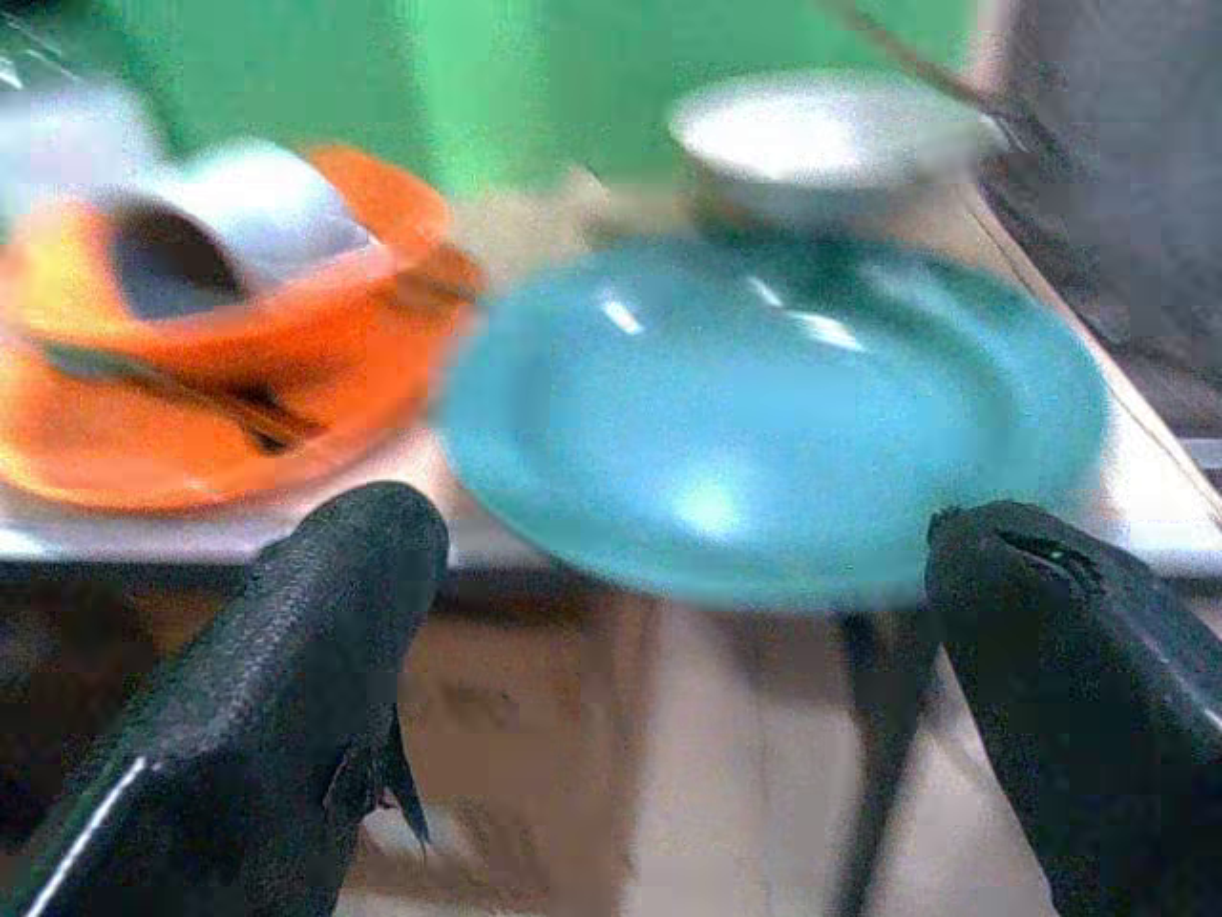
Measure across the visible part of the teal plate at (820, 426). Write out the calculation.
Real size ≈ 20.9 cm
Endpoints: (439, 417), (1102, 433)
Size in pixels = sqrt((1102 - 439)^2 + (433 - 417)^2) = 663 px
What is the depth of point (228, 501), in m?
0.274
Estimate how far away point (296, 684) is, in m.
0.063
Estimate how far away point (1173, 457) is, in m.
0.265
